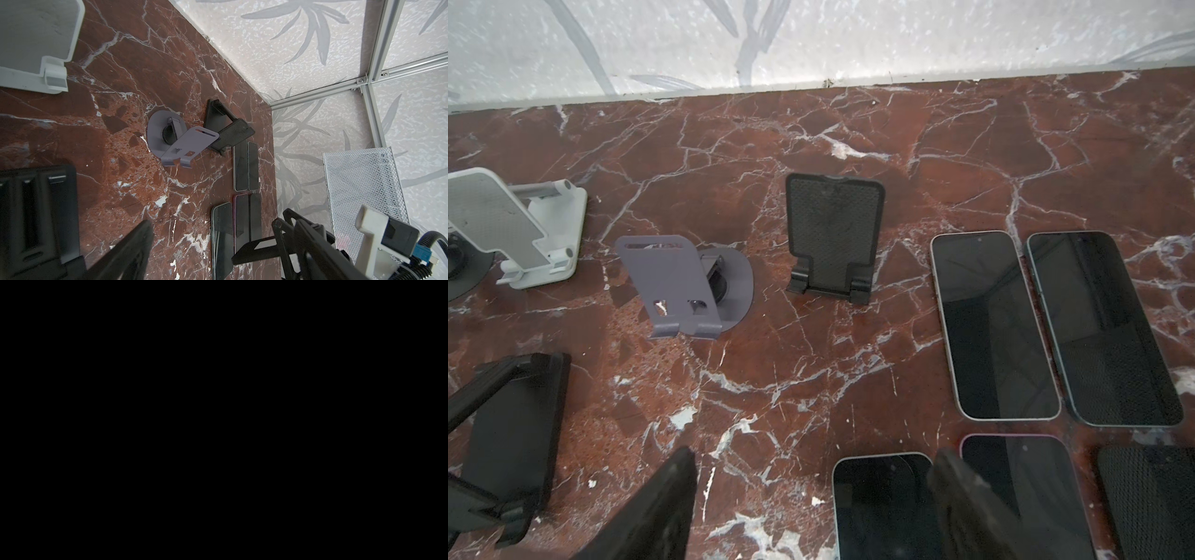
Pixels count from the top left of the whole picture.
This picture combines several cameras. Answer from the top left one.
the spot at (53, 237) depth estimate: 4.7 inches
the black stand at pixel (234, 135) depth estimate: 13.5 inches
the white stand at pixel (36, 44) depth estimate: 5.3 inches
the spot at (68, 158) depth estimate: 6.9 inches
